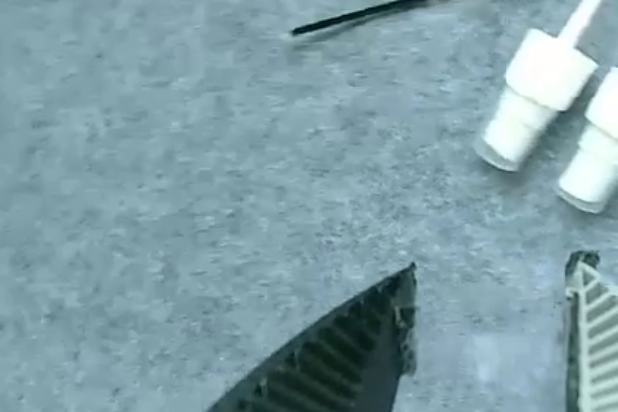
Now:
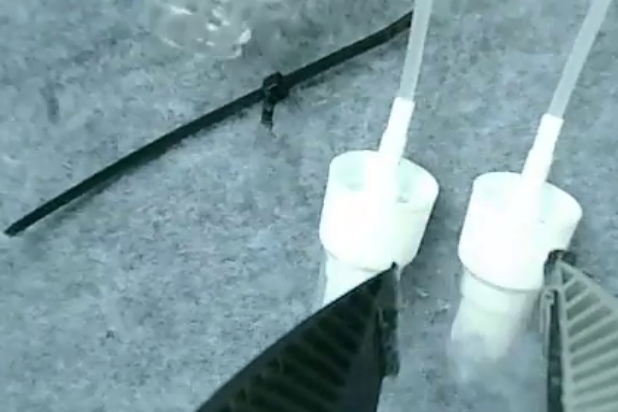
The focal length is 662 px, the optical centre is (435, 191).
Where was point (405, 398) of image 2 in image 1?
[509, 238]
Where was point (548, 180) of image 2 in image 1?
out of view
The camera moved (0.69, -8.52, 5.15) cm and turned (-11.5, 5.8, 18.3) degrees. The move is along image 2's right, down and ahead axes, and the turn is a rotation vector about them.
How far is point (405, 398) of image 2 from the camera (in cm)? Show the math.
Same point in image 1: (509, 238)
Lens distortion: small
Corrected for the turn = (509, 238) rotated by (11.5, -5.8, -18.3) degrees = (433, 92)
Disparity in y = 92 - 398 = -306 px
Pixels from centre = 92 - 191 = -99 px
Depth = (focal length × move down - pixels from centre × move ahead) / disparity = (662 × (-8.52) - (-99) × 5.15) / (-306) = (-5640.24 - (-509.85)) / (-306) = -5130.39 / (-306) = 16.8 cm
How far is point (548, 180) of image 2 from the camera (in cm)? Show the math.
Same point in image 1: out of view, so can't triangulate
Estimated depth ≈ 14.3 cm
